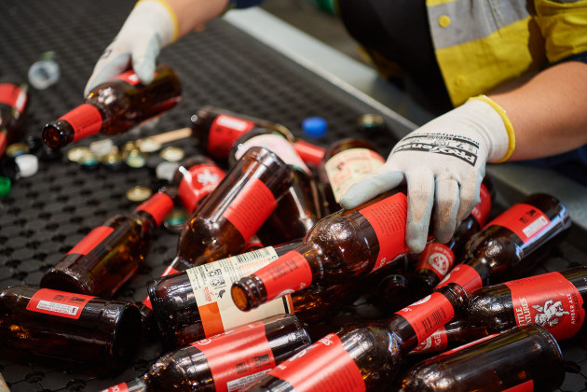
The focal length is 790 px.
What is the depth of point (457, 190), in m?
0.724
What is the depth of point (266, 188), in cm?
77.9
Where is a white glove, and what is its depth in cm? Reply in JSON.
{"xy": [441, 168], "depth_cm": 73.2}
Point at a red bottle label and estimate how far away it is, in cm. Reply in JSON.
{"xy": [389, 227], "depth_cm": 67.8}
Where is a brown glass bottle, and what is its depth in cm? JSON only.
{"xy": [334, 251], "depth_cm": 67.2}
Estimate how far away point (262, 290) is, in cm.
59.2
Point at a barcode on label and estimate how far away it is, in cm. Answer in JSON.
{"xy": [57, 307], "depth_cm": 70.0}
